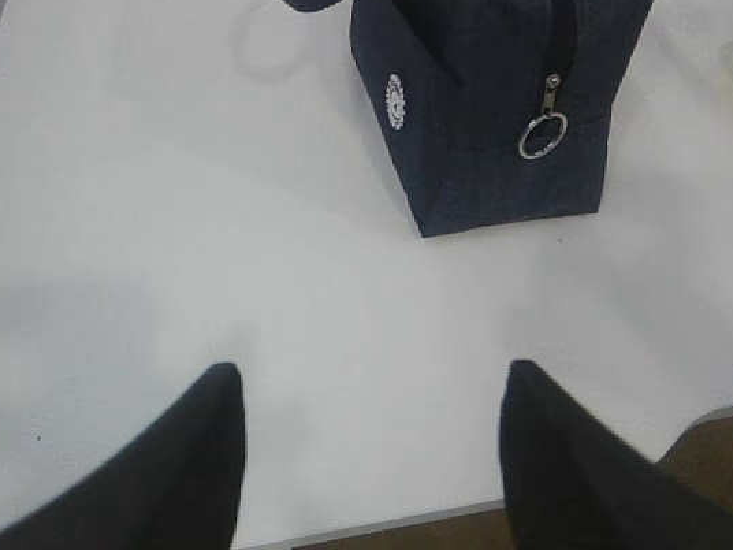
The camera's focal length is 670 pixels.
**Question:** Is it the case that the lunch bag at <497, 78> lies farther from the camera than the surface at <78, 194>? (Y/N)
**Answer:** N

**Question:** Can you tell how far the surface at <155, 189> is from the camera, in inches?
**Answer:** Approximately 19.3 in

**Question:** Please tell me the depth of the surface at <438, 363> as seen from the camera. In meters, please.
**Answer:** Approximately 0.412 m

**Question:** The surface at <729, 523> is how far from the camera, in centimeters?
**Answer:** Approximately 7.3 cm

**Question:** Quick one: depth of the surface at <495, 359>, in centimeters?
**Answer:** Approximately 41.2 cm

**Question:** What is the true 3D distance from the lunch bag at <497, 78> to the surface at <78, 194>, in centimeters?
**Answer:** Approximately 31.5 cm

